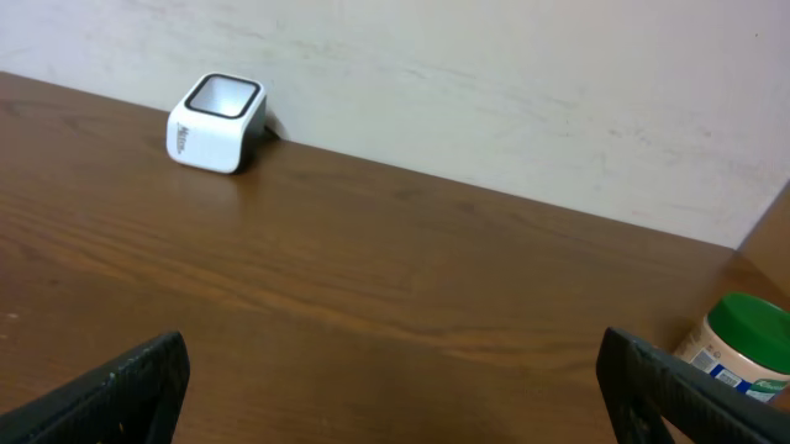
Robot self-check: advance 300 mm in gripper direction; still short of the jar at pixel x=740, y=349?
no

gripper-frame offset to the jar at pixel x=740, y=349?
right by 10.1 in; down by 5.4 in; forward by 6.2 in

